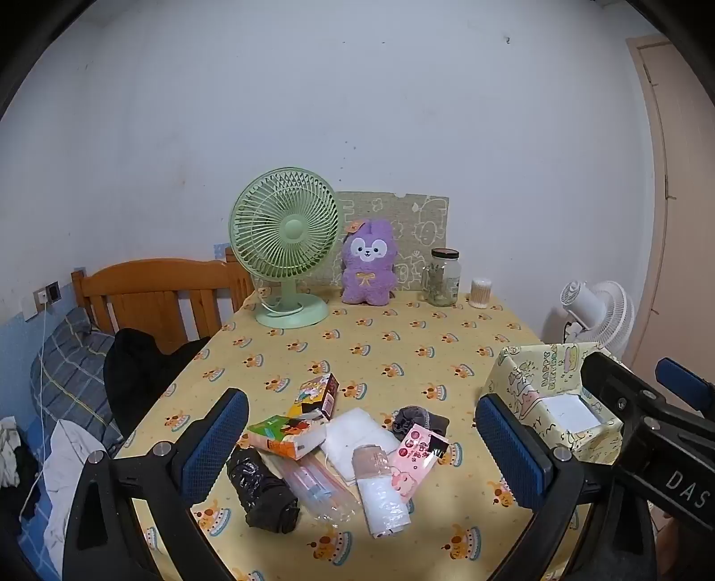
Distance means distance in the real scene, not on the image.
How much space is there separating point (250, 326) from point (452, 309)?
0.487 m

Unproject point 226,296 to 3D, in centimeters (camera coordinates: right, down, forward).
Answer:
(-41.7, -5.1, 78.8)

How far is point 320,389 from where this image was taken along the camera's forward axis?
332 mm

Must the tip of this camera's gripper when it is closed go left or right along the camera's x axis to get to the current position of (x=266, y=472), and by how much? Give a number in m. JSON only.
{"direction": "left", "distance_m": 0.091}

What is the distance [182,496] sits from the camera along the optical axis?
51 millimetres

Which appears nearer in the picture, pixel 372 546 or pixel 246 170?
pixel 372 546

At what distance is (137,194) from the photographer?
2.102 feet

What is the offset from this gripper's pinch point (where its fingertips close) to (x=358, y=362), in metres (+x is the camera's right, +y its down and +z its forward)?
(-0.003, 0.048, 0.328)

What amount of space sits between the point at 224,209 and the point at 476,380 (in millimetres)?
765

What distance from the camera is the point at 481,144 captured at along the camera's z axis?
2.062ft

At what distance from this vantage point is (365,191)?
694mm

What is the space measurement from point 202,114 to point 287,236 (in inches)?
23.30

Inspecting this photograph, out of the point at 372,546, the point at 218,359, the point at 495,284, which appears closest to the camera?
the point at 372,546

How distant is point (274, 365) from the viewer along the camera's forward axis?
1.445 feet

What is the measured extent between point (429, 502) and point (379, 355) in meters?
0.285

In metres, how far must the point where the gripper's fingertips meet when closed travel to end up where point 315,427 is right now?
0.169

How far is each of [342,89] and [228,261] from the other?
0.589m

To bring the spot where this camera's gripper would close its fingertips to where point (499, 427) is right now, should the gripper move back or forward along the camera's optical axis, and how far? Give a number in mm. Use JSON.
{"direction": "back", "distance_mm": 49}

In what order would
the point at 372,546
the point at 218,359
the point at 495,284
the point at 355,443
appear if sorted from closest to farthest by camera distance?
the point at 372,546, the point at 355,443, the point at 218,359, the point at 495,284

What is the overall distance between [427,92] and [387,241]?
0.466 metres

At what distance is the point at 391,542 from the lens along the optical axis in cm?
18.0

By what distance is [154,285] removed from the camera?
2.439 feet

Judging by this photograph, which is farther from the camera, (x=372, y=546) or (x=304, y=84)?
(x=304, y=84)

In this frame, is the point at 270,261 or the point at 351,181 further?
the point at 351,181

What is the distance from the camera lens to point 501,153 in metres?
0.636

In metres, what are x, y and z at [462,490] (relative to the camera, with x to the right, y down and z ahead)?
(0.105, 0.183, 0.228)

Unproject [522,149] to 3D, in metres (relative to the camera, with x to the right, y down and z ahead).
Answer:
(0.492, -0.498, 0.624)
